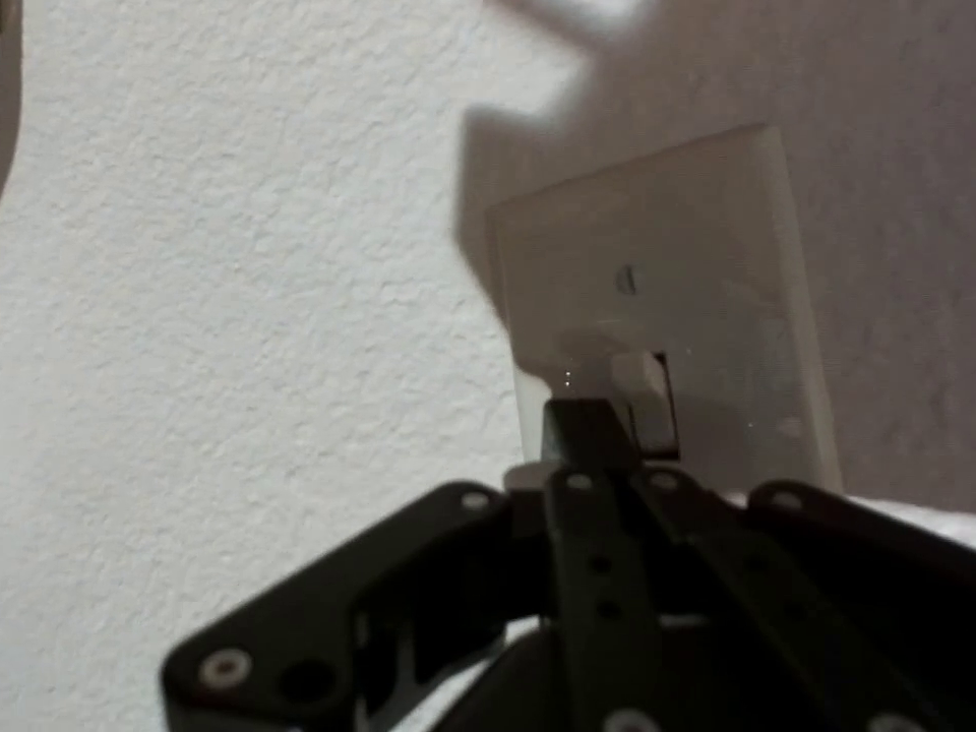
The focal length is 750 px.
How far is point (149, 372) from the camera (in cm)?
28.2
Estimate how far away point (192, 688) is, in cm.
8.1
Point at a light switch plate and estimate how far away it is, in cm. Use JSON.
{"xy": [649, 260], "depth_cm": 17.2}
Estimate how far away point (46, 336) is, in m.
0.33
